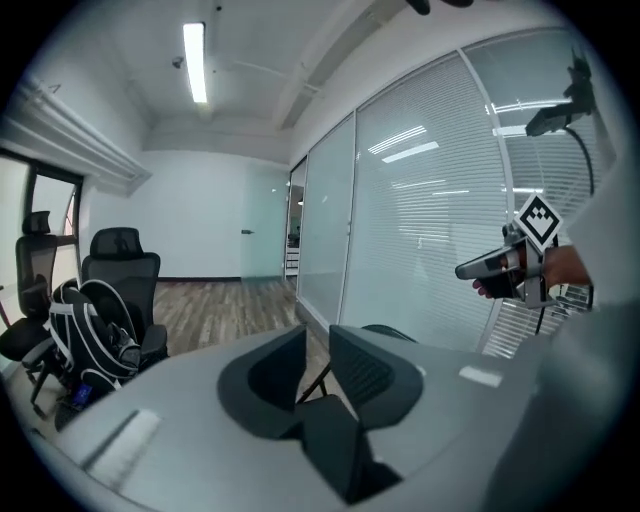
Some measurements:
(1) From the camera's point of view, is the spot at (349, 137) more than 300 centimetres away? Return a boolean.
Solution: False
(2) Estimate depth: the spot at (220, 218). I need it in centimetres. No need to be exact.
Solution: Around 226 centimetres.
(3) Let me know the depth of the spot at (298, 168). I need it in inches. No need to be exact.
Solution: Roughly 101 inches from the viewpoint.
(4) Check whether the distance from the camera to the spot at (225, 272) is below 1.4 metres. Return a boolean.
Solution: False
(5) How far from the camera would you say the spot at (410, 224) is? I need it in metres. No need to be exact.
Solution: Looks like 0.79 metres.
